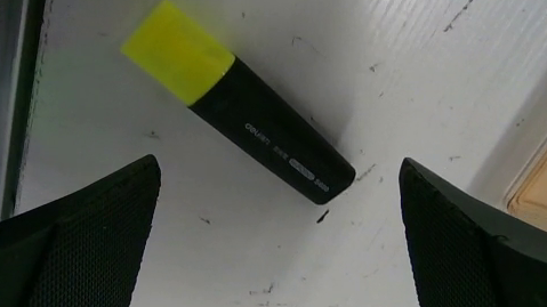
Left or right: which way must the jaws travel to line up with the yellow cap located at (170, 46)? left
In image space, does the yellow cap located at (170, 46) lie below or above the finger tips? above
